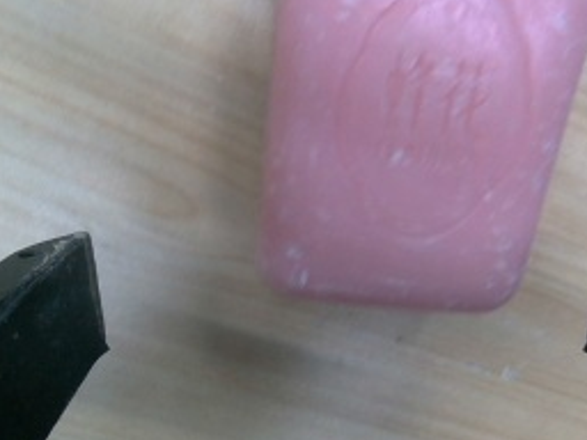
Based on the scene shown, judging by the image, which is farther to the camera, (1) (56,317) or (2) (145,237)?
(2) (145,237)

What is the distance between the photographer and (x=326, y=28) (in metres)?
0.075

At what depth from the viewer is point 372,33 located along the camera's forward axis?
0.074 m

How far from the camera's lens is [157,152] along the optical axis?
106 mm

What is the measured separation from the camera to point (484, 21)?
0.241 ft

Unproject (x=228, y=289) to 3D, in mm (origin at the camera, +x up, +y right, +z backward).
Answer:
(-16, -15, -117)

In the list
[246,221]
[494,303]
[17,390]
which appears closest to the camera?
[17,390]

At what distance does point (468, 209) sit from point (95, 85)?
0.075m

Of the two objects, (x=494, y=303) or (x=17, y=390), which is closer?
(x=17, y=390)

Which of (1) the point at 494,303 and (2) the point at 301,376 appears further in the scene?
(2) the point at 301,376

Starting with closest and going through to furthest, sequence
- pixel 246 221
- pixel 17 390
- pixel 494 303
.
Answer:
pixel 17 390
pixel 494 303
pixel 246 221

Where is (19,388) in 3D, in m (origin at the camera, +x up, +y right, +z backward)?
(-0.022, -0.036, -0.066)

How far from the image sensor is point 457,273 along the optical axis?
0.086 m

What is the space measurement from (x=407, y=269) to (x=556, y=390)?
7.9 centimetres

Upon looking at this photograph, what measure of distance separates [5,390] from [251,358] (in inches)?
2.62

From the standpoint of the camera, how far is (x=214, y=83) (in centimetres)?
10.2

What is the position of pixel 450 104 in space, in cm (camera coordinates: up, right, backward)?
(1.8, 2.5, -7.7)

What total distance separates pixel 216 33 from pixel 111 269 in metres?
0.056

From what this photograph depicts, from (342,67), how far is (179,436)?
0.103 meters

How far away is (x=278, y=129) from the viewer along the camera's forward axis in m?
0.081

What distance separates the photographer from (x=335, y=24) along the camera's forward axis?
74mm

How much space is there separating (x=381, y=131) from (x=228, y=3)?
4.3cm

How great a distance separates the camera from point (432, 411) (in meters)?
0.131
